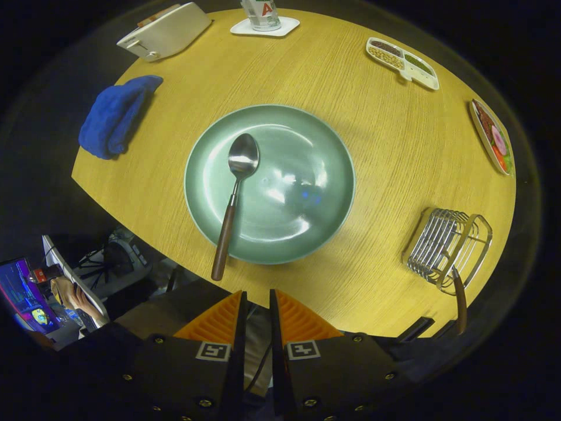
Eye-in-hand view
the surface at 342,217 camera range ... 21 centimetres
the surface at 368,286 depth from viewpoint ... 24 centimetres
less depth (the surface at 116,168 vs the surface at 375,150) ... the surface at 375,150
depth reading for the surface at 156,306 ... 24 centimetres
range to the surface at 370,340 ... 6 centimetres
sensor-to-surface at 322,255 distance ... 24 centimetres
